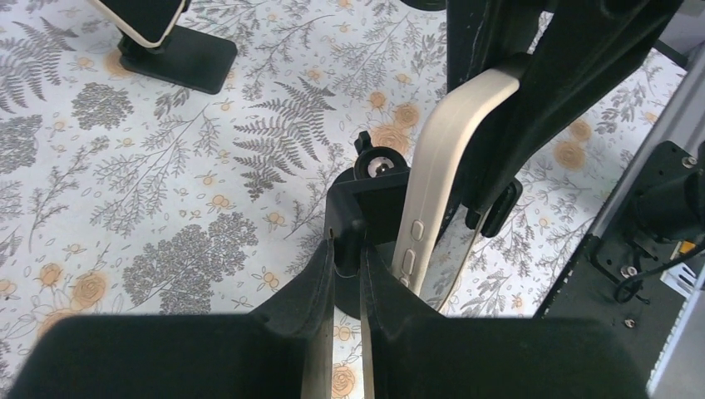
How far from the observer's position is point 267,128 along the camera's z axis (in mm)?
396

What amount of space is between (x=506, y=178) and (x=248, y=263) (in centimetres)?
28.8

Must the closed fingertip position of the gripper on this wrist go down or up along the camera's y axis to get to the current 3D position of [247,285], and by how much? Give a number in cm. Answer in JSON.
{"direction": "down", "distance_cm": 6.1}

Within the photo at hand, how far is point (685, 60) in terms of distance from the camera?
511 mm

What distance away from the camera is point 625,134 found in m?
0.446

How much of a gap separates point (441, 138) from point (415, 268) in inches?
1.73

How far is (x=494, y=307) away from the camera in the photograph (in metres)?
0.367

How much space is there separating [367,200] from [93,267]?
1.064ft

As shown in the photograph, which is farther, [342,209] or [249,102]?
[249,102]

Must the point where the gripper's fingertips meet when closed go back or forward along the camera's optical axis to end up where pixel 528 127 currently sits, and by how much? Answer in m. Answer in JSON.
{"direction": "back", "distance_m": 0.045}

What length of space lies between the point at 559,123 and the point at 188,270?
0.333m

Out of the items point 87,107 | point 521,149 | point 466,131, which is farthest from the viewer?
point 87,107

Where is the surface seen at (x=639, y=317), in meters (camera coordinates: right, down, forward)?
(0.303, 0.122, 0.375)

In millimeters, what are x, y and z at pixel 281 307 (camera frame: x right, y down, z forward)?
(-16, 23, 81)

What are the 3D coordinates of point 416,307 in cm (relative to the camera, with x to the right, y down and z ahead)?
(1.4, 2.4, 8.2)

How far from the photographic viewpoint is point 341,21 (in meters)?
0.449

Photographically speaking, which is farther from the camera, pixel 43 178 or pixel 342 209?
pixel 43 178

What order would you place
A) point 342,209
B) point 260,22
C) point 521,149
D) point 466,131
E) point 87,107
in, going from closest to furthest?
point 466,131
point 521,149
point 342,209
point 87,107
point 260,22

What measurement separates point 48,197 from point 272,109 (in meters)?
0.239

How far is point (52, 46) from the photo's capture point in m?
0.396

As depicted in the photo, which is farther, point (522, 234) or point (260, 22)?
point (260, 22)

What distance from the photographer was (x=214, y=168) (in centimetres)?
37.7

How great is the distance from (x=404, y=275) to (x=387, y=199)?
40mm

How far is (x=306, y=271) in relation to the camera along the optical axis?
0.107 m

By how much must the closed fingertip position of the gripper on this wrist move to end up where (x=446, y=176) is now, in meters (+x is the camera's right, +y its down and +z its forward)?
(0.025, -0.025, -0.061)

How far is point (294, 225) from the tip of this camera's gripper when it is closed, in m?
0.228

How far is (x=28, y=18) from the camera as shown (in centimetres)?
40.3
